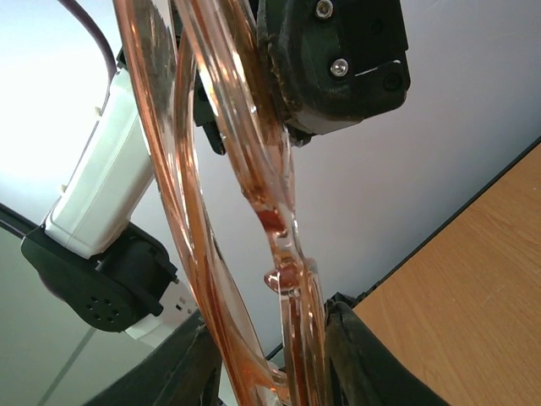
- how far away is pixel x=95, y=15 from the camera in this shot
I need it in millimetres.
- 508 millimetres.
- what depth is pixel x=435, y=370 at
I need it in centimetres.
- 40.7 centimetres.
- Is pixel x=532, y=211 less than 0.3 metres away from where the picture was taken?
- No.
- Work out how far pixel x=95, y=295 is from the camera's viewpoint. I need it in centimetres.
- 30.8 centimetres.
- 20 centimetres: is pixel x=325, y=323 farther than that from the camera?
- No.
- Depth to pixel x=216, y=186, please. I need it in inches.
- 25.1 inches.
